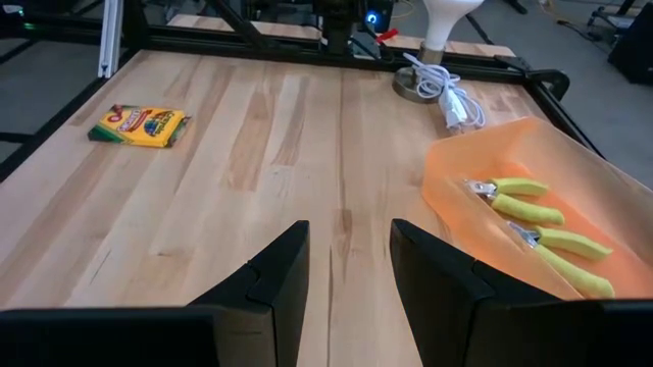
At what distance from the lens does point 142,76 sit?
0.54m

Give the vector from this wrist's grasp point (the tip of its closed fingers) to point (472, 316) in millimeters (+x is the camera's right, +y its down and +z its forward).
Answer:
(18, 8, -46)

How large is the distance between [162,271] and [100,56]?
0.42 meters

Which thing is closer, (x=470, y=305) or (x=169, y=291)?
(x=470, y=305)

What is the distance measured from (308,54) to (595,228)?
49.8 centimetres

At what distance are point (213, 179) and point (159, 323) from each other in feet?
1.22

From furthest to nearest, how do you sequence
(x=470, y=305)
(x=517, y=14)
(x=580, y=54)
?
(x=517, y=14) > (x=580, y=54) > (x=470, y=305)

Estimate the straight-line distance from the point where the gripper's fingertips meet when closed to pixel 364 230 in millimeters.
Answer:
250

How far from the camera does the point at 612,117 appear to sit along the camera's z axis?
7.134ft

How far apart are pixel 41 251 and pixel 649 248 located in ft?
1.98

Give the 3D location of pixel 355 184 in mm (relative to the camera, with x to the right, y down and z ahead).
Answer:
(38, 5, 405)

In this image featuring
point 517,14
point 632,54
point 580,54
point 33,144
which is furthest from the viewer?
point 517,14

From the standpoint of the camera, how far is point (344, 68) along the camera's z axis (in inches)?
24.27

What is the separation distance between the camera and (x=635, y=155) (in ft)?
6.22

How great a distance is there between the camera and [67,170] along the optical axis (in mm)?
379

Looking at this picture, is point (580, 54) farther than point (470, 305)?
Yes

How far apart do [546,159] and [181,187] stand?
0.45m

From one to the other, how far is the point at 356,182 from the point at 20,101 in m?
2.19

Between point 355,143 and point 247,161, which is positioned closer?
point 247,161

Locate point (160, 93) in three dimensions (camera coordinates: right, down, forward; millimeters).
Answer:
(-252, -133, 510)

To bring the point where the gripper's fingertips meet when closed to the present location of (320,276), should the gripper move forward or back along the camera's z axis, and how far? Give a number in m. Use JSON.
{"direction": "forward", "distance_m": 0.202}

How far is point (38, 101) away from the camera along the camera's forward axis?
177.7cm

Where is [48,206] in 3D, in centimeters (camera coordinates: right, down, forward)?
(-28.6, 2.8, 34.2)

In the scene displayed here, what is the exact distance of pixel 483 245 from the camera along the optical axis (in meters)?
0.33

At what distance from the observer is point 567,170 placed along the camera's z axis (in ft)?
1.31

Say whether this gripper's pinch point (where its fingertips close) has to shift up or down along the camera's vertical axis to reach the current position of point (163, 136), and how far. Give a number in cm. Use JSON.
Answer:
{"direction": "up", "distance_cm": 7.4}

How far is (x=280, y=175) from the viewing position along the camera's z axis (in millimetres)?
404
